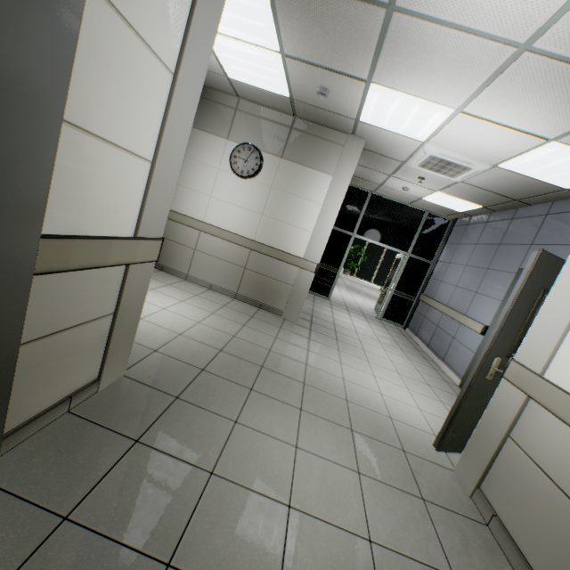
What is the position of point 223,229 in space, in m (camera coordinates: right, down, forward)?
(-1.11, -1.00, 5.10)

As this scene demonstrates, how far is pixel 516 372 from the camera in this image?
2.28 meters

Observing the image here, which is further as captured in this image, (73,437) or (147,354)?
(147,354)

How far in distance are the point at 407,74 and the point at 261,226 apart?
2.98m

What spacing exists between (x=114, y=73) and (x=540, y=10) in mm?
2509

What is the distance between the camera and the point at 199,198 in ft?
16.8

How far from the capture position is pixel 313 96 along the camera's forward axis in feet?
12.6

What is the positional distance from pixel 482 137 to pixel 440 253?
4.76m

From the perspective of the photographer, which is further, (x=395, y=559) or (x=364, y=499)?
(x=364, y=499)

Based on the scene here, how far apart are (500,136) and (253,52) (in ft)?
9.81

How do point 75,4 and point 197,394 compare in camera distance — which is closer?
point 75,4

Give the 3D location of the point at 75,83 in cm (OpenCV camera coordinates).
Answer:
(-83, -79, 112)

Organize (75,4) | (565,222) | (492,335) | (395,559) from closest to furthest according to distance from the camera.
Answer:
(75,4) → (395,559) → (492,335) → (565,222)

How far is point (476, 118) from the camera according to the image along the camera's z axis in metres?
3.04

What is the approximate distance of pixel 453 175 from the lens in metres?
4.60

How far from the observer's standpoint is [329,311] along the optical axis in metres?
7.07

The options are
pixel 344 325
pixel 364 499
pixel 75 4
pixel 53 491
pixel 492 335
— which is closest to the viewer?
pixel 75 4

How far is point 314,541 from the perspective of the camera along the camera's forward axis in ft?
5.05

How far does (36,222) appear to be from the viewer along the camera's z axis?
3.59ft

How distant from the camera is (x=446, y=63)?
2.45m

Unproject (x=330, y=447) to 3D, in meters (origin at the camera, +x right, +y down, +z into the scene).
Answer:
(0.37, 1.31, 2.30)

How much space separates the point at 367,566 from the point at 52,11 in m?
2.70

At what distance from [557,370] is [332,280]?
6.39m
